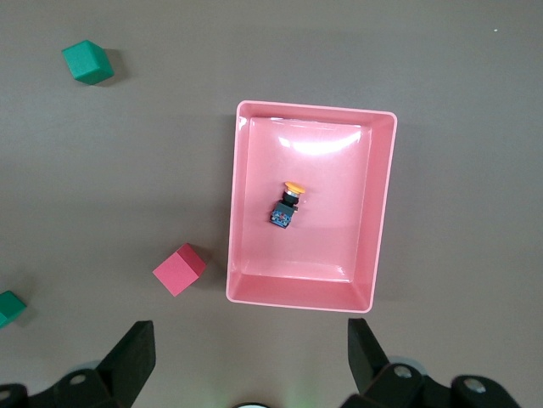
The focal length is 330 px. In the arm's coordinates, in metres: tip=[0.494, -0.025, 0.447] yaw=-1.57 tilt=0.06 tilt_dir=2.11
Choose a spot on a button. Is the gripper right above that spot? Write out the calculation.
Button: pixel (287, 208)
Going straight down, the gripper lands at: (277, 203)
Error right in the picture ≈ 0.017 m
Error up in the picture ≈ -0.009 m
Picture right, in the arm's axes = (cos(yaw), sin(yaw)) = (cos(-1.57), sin(-1.57)) = (0.001, -1.000)
Picture up, in the arm's axes = (-sin(yaw), cos(yaw)) = (1.000, 0.001)
Move = error right × picture right + error up × picture up = 0.017 × (0.001, -1.000) + (-0.009) × (1.000, 0.001) = (-0.009, -0.017) m
Goal = tip + move = (0.494, -0.025) + (-0.009, -0.017) = (0.485, -0.042) m
Distance to move = √((-0.009)² + (-0.017)²) = 0.019 m
Lined up (within 0.02 m)? 0.019 < 0.02, so yes
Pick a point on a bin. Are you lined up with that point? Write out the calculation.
Bin: pixel (316, 108)
Going straight down, the gripper lands at: (277, 203)
Error right in the picture ≈ 0.060 m
Error up in the picture ≈ 0.152 m
Picture right, in the arm's axes = (cos(yaw), sin(yaw)) = (cos(-1.57), sin(-1.57)) = (0.001, -1.000)
Picture up, in the arm's axes = (-sin(yaw), cos(yaw)) = (1.000, 0.001)
Move = error right × picture right + error up × picture up = 0.060 × (0.001, -1.000) + 0.152 × (1.000, 0.001) = (0.152, -0.060) m
Goal = tip + move = (0.494, -0.025) + (0.152, -0.060) = (0.646, -0.085) m
Distance to move = √(0.152² + (-0.060)²) = 0.163 m
Lined up (within 0.02 m)? 0.163 ≥ 0.02, so no
